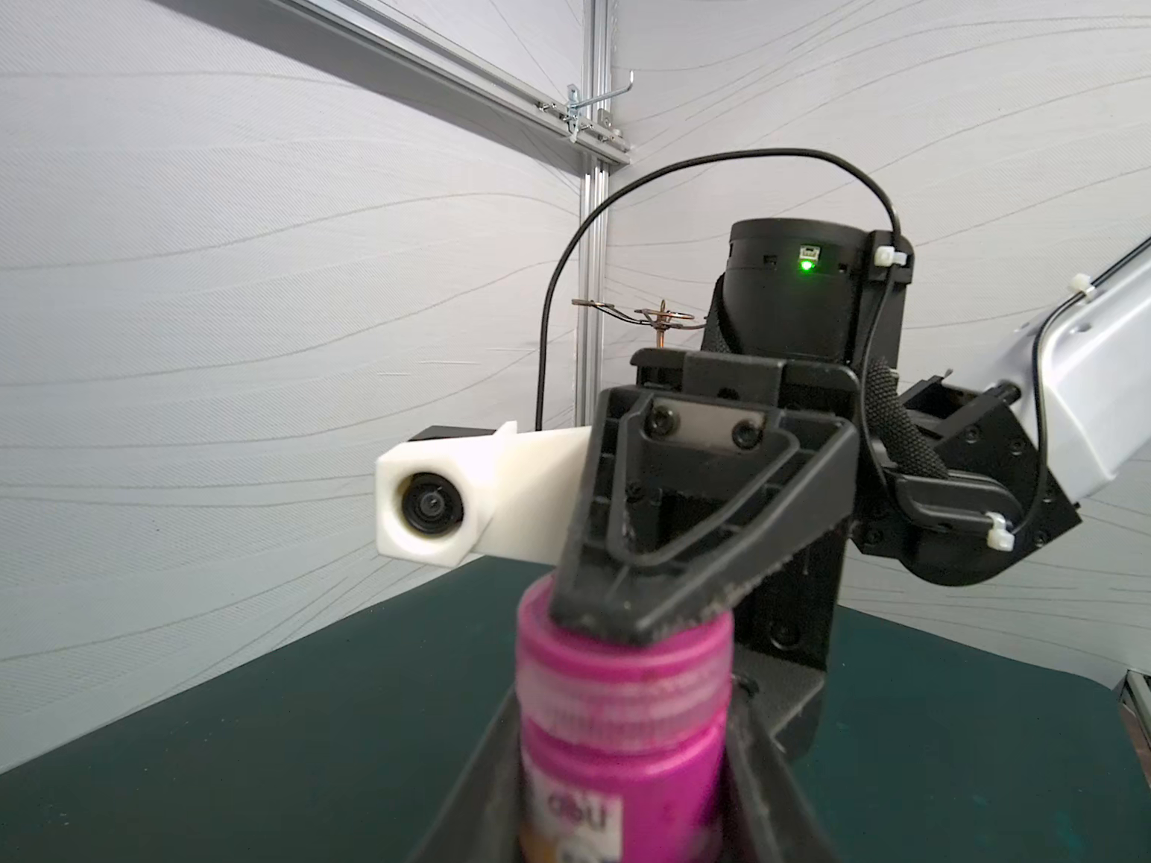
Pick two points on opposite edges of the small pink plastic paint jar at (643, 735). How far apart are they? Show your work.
Actual size ≈ 3.1 cm
Edge pixels: (520, 735), (725, 735)
Size in the image = 725 - 520 = 205 px
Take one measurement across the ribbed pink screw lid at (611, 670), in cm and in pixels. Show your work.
Actual size ≈ 3.3 cm
Edge pixels: (516, 650), (729, 695)
Size in the image = sqrt((729 - 516)^2 + (695 - 650)^2) = 218 px
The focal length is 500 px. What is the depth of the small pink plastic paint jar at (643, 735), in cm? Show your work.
Distance from the camera = focal length * actual size / size in the image = 500 * 3.1 / 205 = 7.6 cm
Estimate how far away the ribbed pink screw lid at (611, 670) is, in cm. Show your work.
Distance from the camera = focal length * actual size / size in the image = 500 * 3.3 / 218 = 7.6 cm
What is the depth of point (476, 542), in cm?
13.3
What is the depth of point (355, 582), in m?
0.57
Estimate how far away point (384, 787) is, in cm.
36.2
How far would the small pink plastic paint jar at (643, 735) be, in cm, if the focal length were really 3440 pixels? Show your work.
Distance from the camera = focal length * actual size / size in the image = 3440 * 3.1 / 205 = 52.0 cm
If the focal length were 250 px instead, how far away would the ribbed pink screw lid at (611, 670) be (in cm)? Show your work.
Distance from the camera = focal length * actual size / size in the image = 250 * 3.3 / 218 = 3.8 cm
